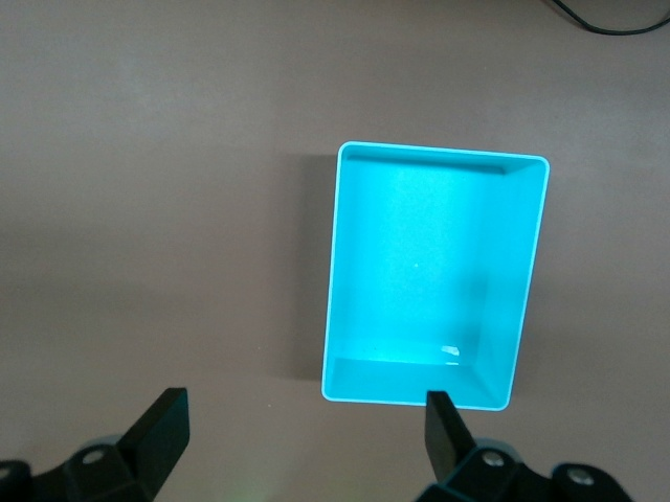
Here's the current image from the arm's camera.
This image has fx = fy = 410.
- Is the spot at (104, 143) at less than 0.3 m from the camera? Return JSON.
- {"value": false}
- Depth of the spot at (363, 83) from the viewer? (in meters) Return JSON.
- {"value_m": 0.535}
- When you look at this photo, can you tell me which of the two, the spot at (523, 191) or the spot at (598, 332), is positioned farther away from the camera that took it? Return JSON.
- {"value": "spot at (598, 332)"}
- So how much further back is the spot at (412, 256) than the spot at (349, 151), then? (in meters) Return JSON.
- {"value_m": 0.083}
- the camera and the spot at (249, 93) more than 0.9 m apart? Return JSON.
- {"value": false}
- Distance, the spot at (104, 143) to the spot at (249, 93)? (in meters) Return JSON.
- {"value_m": 0.212}
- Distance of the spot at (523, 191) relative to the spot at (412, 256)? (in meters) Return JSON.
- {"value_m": 0.168}
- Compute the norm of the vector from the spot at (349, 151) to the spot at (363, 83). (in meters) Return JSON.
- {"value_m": 0.109}
